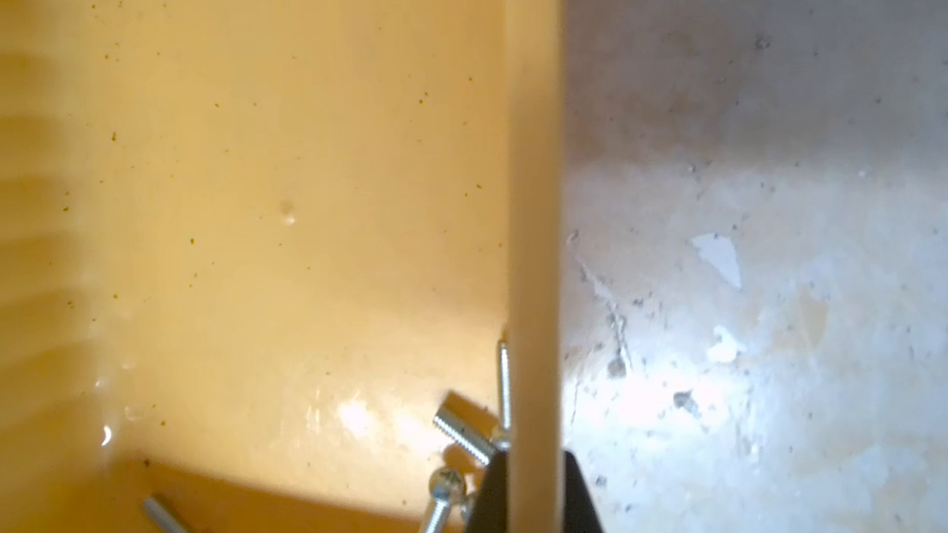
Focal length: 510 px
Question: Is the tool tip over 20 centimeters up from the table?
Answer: No.

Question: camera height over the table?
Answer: 16.9 centimeters.

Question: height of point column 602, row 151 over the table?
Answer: 0.0 centimeters.

